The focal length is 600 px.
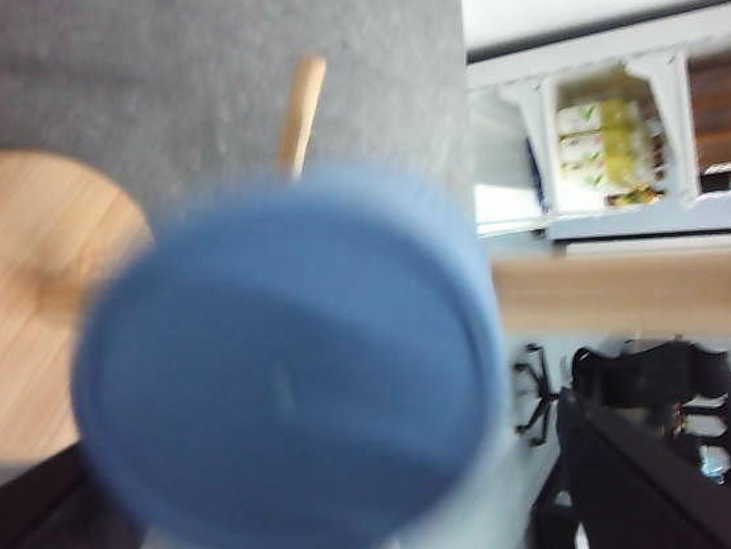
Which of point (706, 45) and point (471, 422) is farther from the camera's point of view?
point (706, 45)

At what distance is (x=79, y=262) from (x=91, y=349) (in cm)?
25.6

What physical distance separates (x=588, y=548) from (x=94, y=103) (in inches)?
13.05

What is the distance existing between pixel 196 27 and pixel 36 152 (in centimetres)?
16.0

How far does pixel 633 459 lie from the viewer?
0.312 feet

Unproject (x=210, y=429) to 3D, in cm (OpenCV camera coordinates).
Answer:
(-2.2, 2.2, 8.5)

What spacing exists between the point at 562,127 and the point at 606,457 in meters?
1.717

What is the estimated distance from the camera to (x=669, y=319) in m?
0.164

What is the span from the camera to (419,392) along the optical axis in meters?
0.083

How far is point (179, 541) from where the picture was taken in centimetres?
8.7

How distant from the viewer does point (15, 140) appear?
0.298m

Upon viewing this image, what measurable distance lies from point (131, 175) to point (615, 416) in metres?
0.321

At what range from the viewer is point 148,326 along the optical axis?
3.18 inches

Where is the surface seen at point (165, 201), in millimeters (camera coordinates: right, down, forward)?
(-127, -46, 381)

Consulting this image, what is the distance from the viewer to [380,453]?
8.5 centimetres

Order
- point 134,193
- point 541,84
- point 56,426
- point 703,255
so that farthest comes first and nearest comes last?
point 541,84
point 134,193
point 56,426
point 703,255

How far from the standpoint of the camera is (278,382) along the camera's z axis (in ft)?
0.272

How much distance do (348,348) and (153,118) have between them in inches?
13.36

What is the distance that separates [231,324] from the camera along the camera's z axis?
0.266 feet

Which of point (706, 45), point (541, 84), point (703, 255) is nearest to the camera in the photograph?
point (703, 255)

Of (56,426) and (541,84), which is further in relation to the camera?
(541,84)

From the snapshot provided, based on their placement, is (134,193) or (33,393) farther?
(134,193)

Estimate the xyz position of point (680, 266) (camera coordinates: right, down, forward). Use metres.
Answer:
(0.085, -0.002, 0.164)
